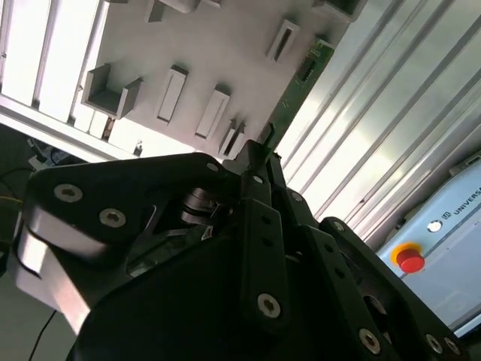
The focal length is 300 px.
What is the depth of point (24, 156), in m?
1.26
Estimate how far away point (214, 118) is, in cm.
31.1
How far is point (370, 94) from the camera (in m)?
0.31
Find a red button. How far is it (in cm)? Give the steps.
Location: (411, 262)
Edges: (405, 250), (416, 271)
Apparent size = √((416 - 405)² + (271 - 250)²) = 24 px
Real size ≈ 2.9 cm
Depth = focal length × real size / apparent size = 300 × 2.9 / 24 = 36.2 cm
